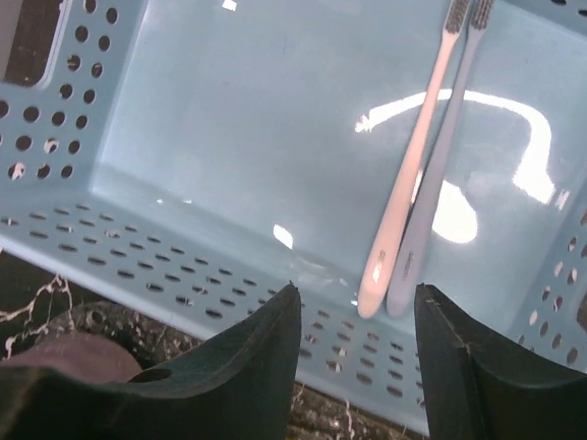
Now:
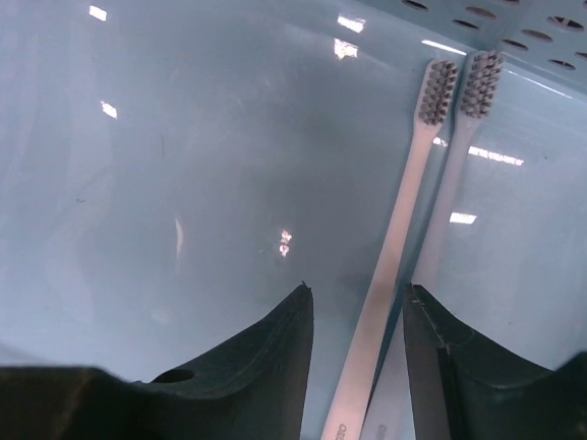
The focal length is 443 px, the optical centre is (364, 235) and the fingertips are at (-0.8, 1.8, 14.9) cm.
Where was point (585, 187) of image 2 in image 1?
[554, 84]
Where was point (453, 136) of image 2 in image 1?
[466, 43]
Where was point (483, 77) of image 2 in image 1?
[485, 1]
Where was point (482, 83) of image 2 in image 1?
[484, 5]
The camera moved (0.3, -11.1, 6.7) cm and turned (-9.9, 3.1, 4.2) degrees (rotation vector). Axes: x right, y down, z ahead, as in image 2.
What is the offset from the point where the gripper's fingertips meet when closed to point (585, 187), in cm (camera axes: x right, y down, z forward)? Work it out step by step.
Same point in image 1: (554, 84)
Lens distortion: small
With the camera's turn undone = (554, 84) rotated by (9.9, -3.1, -4.2) degrees = (525, -17)
Parallax in y = -17 - 187 = -204 px
Pixels from centre = -17 - 235 = -252 px
Depth = (focal length · move down - pixels from centre · move ahead) / parallax = (443 · (-11.1) - (-252) · 6.7) / (-204) = (-4917.3 - (-1688.4)) / (-204) = -3228.9 / (-204) = 15.8 cm
Right of the camera = (x - centre x) · depth / focal length = (585 - 364) · 15.8 / 443 = 7.9 cm
Down from the camera = (y - centre y) · depth / focal length = (187 - 235) · 15.8 / 443 = -1.7 cm
From the fingertips = (right, down, depth) - fingertips = (7.9, -1.7, 15.8) - (-0.8, 1.8, 14.9) = (8.7, -3.5, 0.9) cm
Between the fingers? no
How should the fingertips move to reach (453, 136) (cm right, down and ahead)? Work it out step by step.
Same point in image 1: (466, 43)
Lens distortion: small
With the camera's turn undone = (466, 43) rotated by (9.9, -3.1, -4.2) degrees = (431, -61)
Parallax in y = -61 - 136 = -197 px
Pixels from centre = -61 - 235 = -296 px
Depth = (focal length · move down - pixels from centre · move ahead) / parallax = (443 · (-11.1) - (-296) · 6.7) / (-197) = (-4917.3 - (-1983.2)) / (-197) = -2934.1 / (-197) = 14.9 cm
Right of the camera = (x - centre x) · depth / focal length = (453 - 364) · 14.9 / 443 = 3.0 cm
Down from the camera = (y - centre y) · depth / focal length = (136 - 235) · 14.9 / 443 = -3.3 cm
From the fingertips = (right, down, depth) - fingertips = (3.0, -3.3, 14.9) - (-0.8, 1.8, 14.9) = (3.8, -5.1, 0.0) cm
Between the fingers? no
